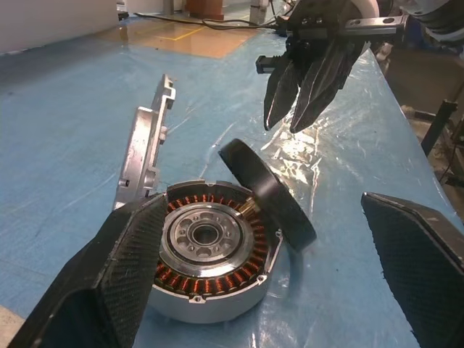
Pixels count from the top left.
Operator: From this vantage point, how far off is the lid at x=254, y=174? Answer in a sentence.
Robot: The range from the camera to the lid at x=254, y=174 is 17.6 centimetres.
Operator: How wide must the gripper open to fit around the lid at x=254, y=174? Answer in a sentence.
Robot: To grasp the lid at x=254, y=174, the gripper must open about 2.0 centimetres.
